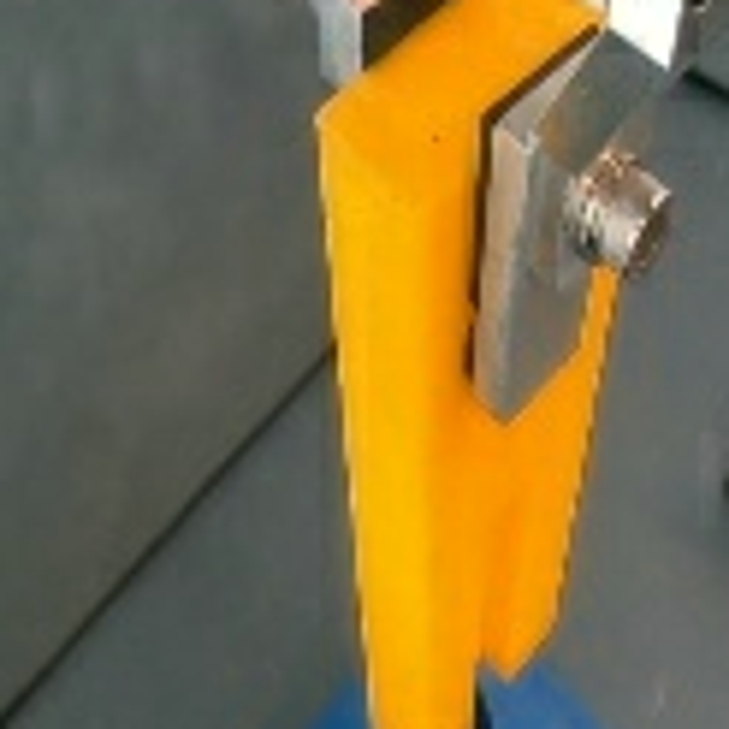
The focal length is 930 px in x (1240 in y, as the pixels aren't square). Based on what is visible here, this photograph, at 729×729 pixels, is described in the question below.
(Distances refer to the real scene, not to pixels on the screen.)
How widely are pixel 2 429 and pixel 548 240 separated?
0.38 meters

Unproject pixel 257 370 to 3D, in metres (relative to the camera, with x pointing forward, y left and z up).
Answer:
(0.514, 0.058, -0.003)

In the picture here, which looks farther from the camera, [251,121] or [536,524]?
[251,121]

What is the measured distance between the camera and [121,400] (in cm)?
47.3

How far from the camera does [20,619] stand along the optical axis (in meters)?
0.44

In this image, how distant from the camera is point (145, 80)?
1.613 ft

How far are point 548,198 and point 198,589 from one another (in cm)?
38.1

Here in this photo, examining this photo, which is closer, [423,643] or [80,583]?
[423,643]

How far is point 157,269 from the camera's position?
487 millimetres

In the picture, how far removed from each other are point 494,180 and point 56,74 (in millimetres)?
395

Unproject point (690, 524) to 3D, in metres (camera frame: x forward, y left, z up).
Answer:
(0.475, -0.170, -0.063)

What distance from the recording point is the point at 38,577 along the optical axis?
0.45m

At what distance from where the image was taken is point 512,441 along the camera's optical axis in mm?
173

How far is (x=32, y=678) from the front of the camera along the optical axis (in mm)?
441

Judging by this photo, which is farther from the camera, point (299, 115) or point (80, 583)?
point (299, 115)

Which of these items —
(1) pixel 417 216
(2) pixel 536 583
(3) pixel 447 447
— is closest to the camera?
(1) pixel 417 216

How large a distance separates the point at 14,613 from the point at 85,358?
3.87 inches

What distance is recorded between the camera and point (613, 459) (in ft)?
1.64

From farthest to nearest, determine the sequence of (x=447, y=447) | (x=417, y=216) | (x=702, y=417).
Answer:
(x=702, y=417)
(x=447, y=447)
(x=417, y=216)

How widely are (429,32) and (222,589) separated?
36.1 cm

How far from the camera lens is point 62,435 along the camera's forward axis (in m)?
0.46

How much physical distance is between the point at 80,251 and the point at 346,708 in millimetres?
218

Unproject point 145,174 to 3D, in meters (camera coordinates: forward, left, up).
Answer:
(0.488, 0.112, 0.072)
